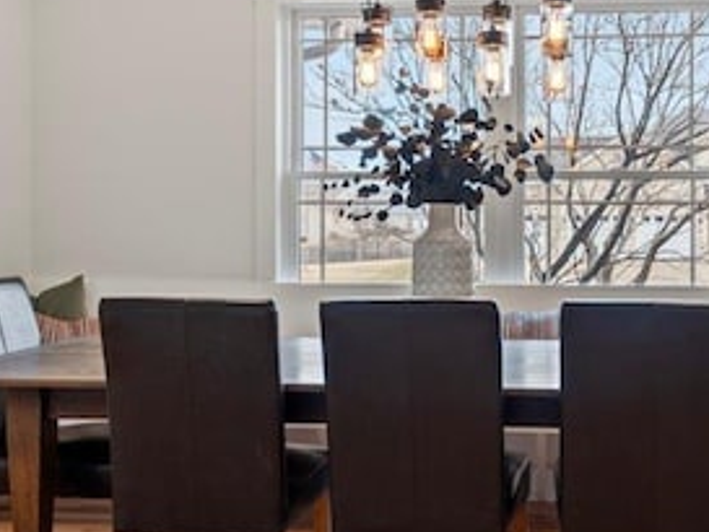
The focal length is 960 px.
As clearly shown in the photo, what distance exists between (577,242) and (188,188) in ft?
5.44

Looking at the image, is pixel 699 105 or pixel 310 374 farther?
pixel 699 105

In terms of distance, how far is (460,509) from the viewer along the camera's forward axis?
222 centimetres

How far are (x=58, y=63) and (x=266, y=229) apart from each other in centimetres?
115

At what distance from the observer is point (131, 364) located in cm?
234

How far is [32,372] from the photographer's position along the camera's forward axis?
2591 millimetres

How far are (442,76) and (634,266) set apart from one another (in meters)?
1.54

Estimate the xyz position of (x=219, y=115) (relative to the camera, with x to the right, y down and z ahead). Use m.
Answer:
(-0.56, -0.64, 4.12)

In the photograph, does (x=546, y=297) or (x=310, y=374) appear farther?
(x=546, y=297)

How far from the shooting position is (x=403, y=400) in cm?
219

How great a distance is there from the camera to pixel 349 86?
4.13 meters

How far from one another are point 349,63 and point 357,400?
2259 millimetres

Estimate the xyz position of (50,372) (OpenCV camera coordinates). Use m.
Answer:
(-0.76, 0.27, 2.58)

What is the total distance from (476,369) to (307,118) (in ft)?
7.46

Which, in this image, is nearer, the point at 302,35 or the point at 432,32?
the point at 432,32

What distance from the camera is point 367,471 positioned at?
2.26 meters

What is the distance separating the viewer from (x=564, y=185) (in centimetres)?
392

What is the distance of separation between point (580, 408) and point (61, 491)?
149 cm

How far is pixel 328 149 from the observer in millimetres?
4153

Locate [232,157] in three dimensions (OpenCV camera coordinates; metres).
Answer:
(-0.50, -0.46, 4.11)

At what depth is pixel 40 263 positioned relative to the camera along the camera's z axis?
169 inches
